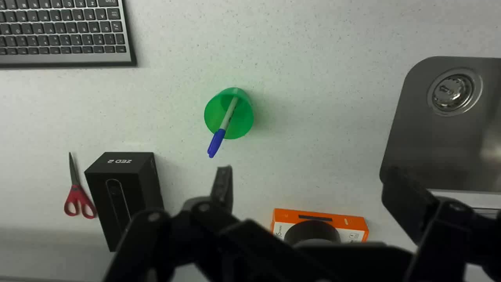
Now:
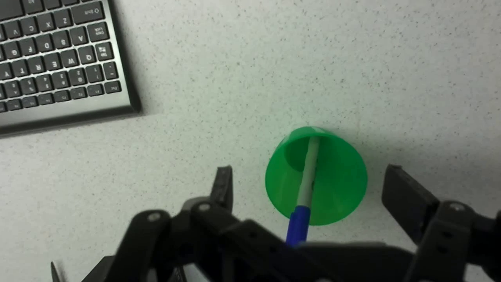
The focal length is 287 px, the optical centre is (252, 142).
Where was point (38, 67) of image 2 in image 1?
[72, 29]
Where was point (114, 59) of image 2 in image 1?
[122, 32]
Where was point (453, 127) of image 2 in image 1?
[312, 97]
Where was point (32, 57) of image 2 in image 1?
[68, 22]
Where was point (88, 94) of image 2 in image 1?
[105, 51]
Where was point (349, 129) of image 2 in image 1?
[258, 91]
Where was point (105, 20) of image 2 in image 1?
[118, 7]
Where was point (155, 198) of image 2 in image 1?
[141, 119]
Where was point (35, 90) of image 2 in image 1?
[69, 43]
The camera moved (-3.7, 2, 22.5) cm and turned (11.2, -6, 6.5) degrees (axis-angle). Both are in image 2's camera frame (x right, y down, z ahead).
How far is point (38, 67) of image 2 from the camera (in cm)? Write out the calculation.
Same point in image 1: (72, 29)
Lens distortion: small
With the camera's turn undone = (72, 29) rotated by (-11.2, 6, -6.5) degrees = (111, 111)
Shift in x = 111 - 38 = 73 px
Pixels from centre = 111 - 252 = -141 px
Depth = (focal length · move right - pixels from centre · move ahead) / shift = (287 · (-3.7) - (-141) · 22.5) / 73 = (-1061.9 - (-3172.5)) / 73 = 2110.6 / 73 = 28.9 cm
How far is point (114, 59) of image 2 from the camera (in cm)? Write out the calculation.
Same point in image 1: (122, 32)
Lens distortion: small
With the camera's turn undone = (122, 32) rotated by (-11.2, 6, -6.5) degrees = (154, 108)
Shift in y = 108 - 59 = 49 px
Pixels from centre = 108 - 142 = -34 px
Depth = (focal length · move down - pixels from centre · move ahead) / shift = (287 · 2 - (-34) · 22.5) / 49 = (574 - (-765)) / 49 = 1339 / 49 = 27.3 cm
